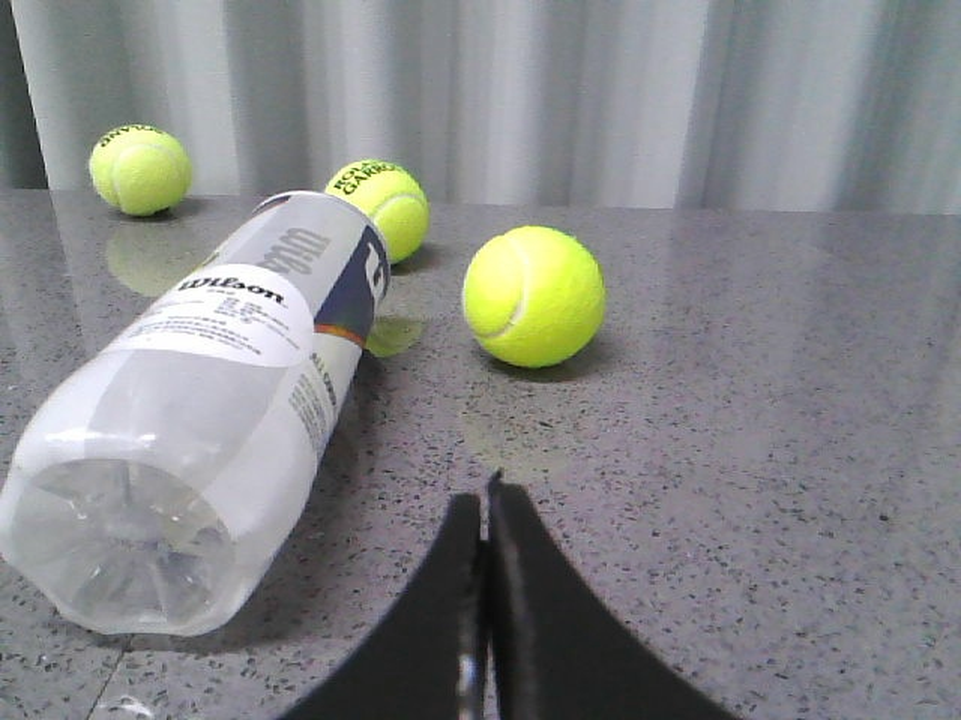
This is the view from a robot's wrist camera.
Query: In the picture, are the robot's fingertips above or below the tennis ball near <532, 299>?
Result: below
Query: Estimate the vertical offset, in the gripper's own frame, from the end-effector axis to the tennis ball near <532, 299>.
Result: 2.5 centimetres down
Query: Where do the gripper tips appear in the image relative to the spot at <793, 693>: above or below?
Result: above
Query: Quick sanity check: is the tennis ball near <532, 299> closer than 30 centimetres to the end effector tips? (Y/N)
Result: Y
